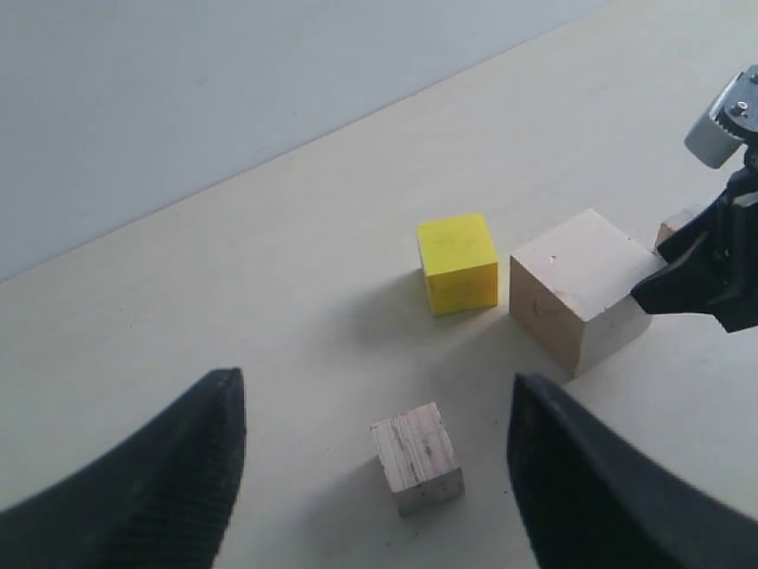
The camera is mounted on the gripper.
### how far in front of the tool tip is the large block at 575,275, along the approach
Around 11.6 in to go.

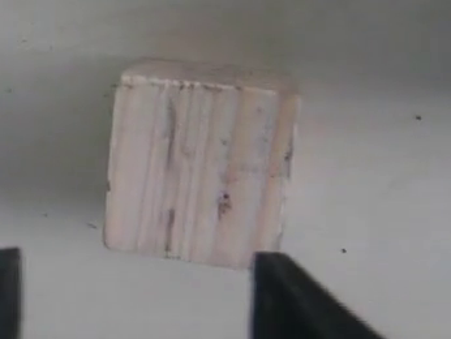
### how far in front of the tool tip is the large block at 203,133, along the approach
Around 2.3 in to go.

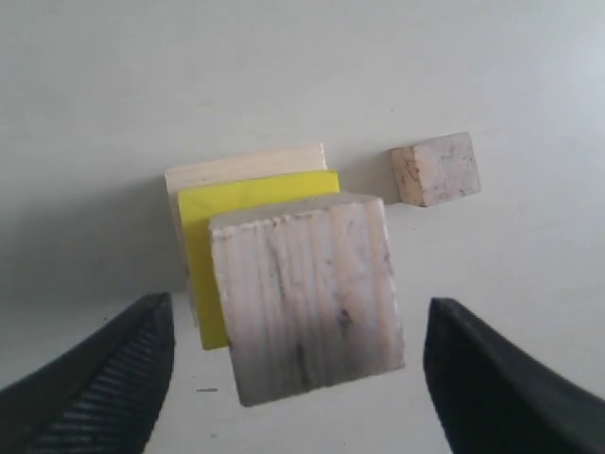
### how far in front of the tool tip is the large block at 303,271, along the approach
Around 0.4 in to go.

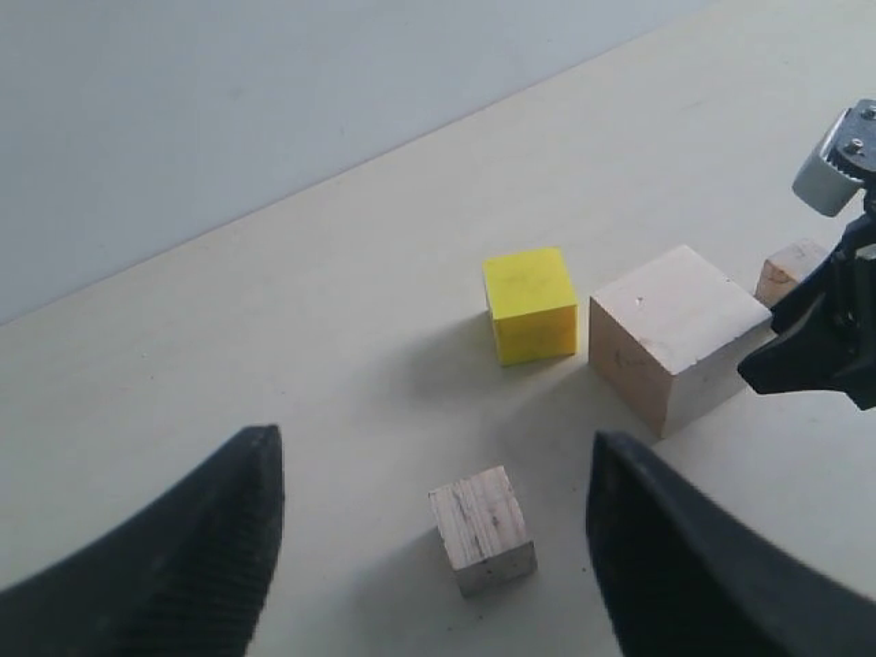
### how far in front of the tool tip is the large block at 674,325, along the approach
Around 11.4 in to go.

